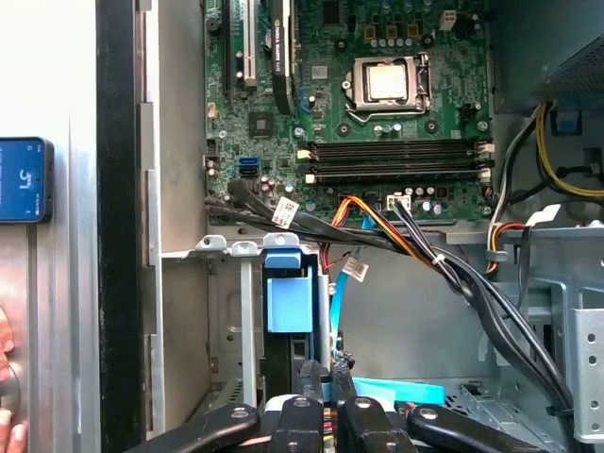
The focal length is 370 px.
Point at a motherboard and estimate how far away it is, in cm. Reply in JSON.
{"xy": [338, 98], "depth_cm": 32.2}
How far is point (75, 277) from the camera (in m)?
0.34
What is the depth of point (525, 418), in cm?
27.2
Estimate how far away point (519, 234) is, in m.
0.27
